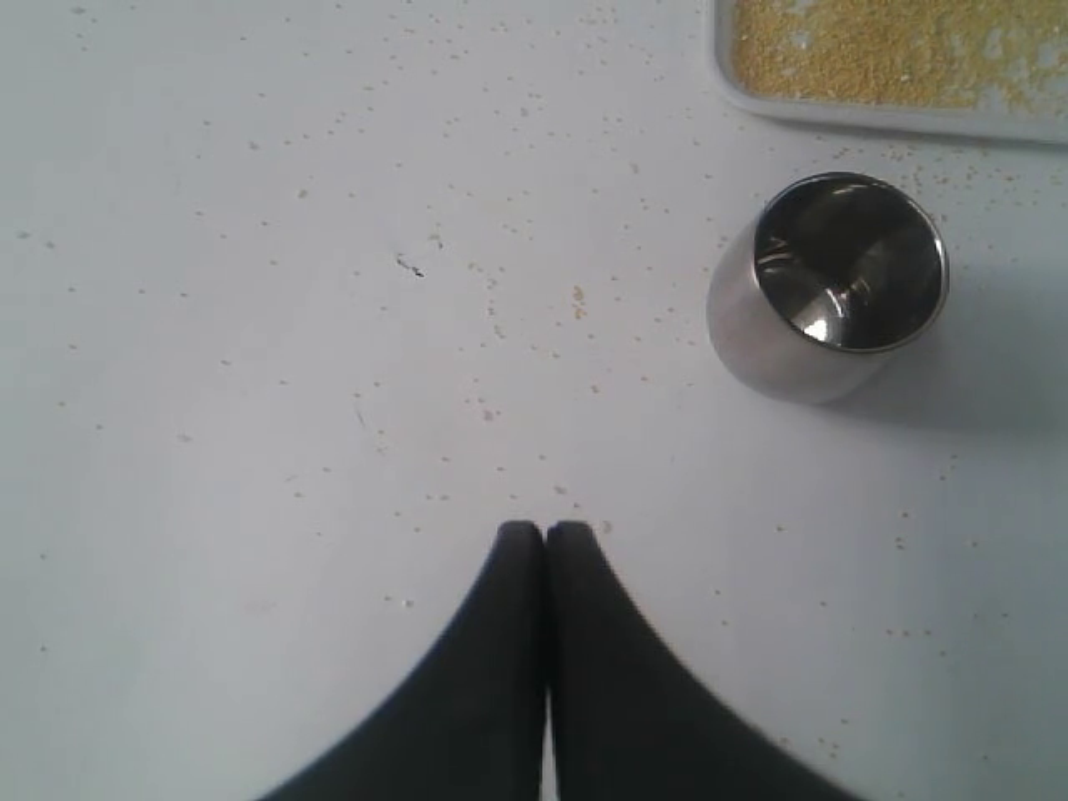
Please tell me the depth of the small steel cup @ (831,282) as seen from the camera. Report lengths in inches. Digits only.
13.2
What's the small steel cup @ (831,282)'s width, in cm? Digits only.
8.7
